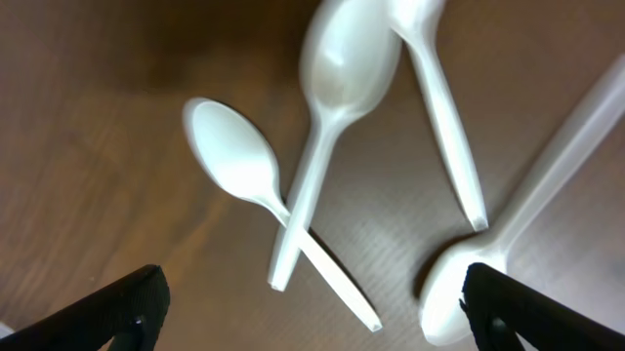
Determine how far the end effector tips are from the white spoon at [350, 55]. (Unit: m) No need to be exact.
It measures 0.11 m.

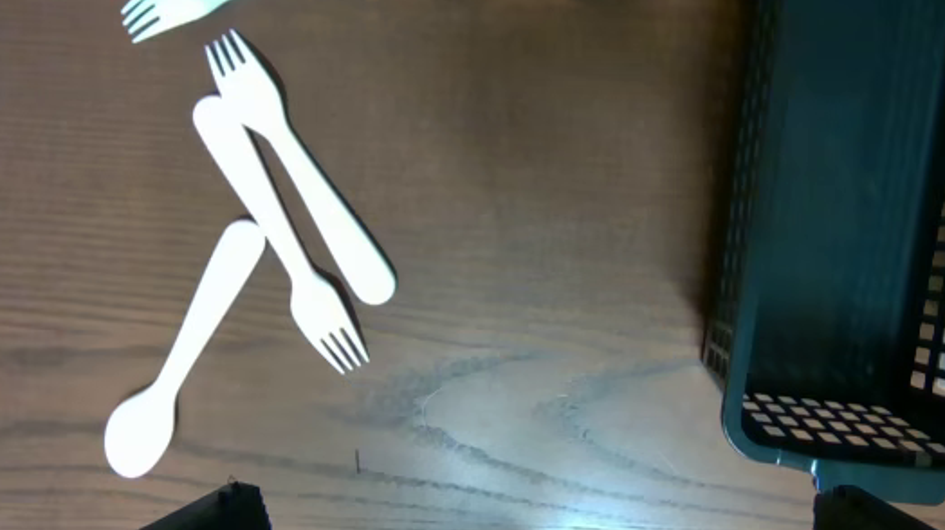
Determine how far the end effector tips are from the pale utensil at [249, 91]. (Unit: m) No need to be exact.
It measures 0.29 m.

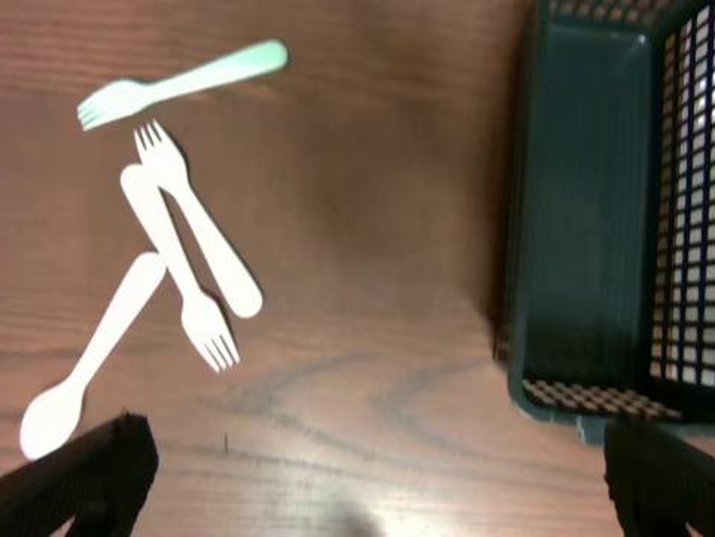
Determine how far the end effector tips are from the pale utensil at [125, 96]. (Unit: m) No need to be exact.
It measures 0.36 m.

